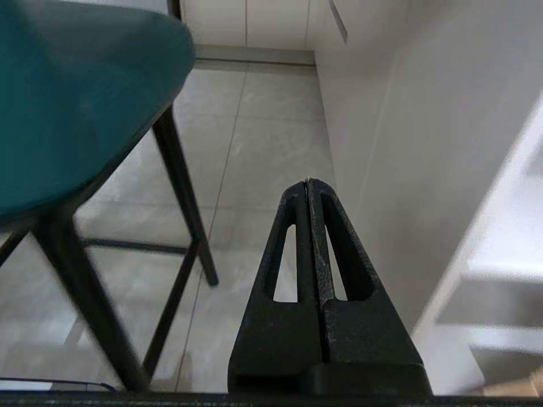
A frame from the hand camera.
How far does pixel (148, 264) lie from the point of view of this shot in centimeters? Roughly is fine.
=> About 94 centimeters.
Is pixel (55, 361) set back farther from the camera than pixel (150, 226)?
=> Nope.
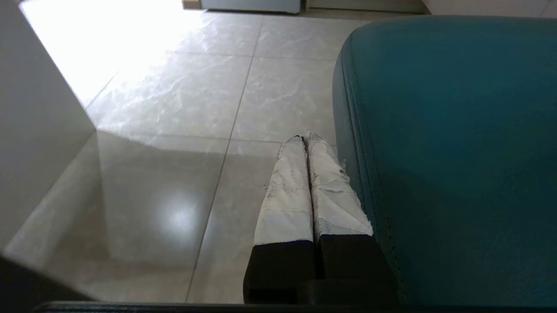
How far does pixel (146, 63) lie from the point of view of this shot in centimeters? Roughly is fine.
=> About 136 centimeters.
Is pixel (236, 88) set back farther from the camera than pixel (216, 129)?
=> Yep.
